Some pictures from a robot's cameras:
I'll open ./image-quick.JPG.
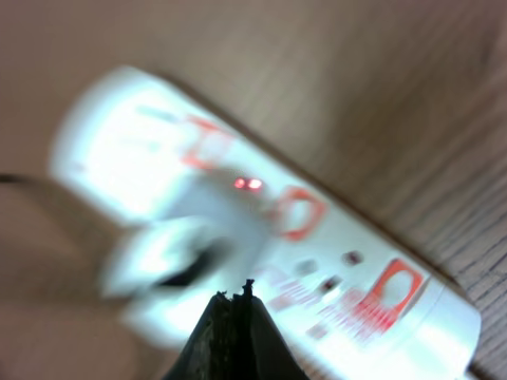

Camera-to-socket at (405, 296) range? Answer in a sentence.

In this image, the depth of the socket at (405, 296) is roughly 15.3 centimeters.

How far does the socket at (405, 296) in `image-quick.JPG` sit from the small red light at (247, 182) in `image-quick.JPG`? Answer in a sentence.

The distance separating the small red light at (247, 182) in `image-quick.JPG` and the socket at (405, 296) in `image-quick.JPG` is roughly 8.6 centimeters.

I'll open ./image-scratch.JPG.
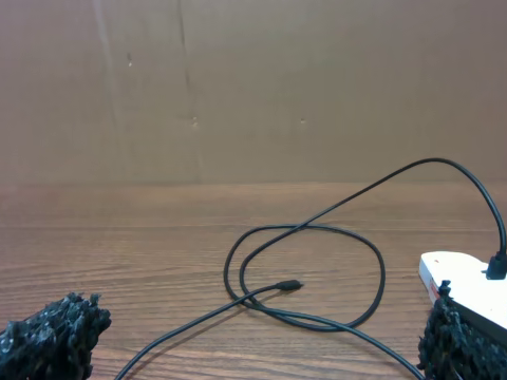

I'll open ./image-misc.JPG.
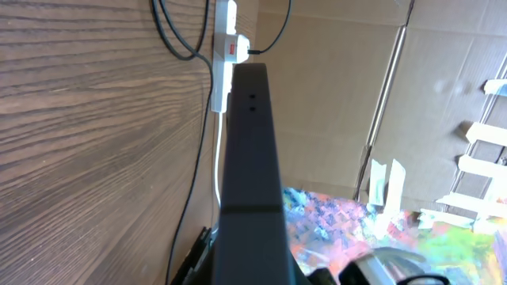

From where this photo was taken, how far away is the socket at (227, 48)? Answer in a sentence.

The distance from the camera to the socket at (227, 48) is 45.7 centimeters.

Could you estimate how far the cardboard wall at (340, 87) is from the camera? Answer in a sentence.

The photo places the cardboard wall at (340, 87) at a depth of 84.3 centimeters.

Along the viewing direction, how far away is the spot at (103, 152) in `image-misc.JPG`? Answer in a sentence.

The distance from the camera to the spot at (103, 152) in `image-misc.JPG` comes out to 23.9 centimeters.

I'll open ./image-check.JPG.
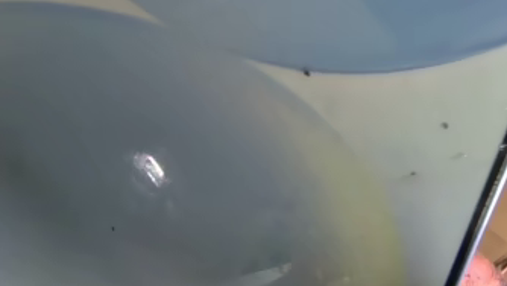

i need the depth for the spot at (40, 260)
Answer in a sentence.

From the lens, the spot at (40, 260) is about 6.9 centimeters away.

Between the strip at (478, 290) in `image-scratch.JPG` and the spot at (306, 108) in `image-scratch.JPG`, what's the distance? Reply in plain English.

Straight-line distance, the strip at (478, 290) in `image-scratch.JPG` to the spot at (306, 108) in `image-scratch.JPG`: 39.1 centimeters.

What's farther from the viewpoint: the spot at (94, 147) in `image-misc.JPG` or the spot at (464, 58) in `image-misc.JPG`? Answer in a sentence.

Of the spot at (94, 147) in `image-misc.JPG` and the spot at (464, 58) in `image-misc.JPG`, the more remote from the camera is the spot at (464, 58) in `image-misc.JPG`.

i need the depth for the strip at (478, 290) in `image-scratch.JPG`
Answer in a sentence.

The z-distance from the camera to the strip at (478, 290) in `image-scratch.JPG` is 27.8 centimeters.

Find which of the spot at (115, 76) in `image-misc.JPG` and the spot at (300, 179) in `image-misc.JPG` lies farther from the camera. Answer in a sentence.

Of the spot at (115, 76) in `image-misc.JPG` and the spot at (300, 179) in `image-misc.JPG`, the more remote from the camera is the spot at (300, 179) in `image-misc.JPG`.

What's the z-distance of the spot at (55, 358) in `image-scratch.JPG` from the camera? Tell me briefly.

The spot at (55, 358) in `image-scratch.JPG` sits 8.0 centimeters from the camera.

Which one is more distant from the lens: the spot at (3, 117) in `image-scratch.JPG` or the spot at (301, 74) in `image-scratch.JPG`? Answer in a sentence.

Comparing the spot at (301, 74) in `image-scratch.JPG` and the spot at (3, 117) in `image-scratch.JPG`, the more distant object is the spot at (3, 117) in `image-scratch.JPG`.

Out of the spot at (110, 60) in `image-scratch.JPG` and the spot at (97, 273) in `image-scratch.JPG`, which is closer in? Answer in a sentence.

Comparing the spot at (110, 60) in `image-scratch.JPG` and the spot at (97, 273) in `image-scratch.JPG`, the smaller distance from the camera belongs to the spot at (97, 273) in `image-scratch.JPG`.

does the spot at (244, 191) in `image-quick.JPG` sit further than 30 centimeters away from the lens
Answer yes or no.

no

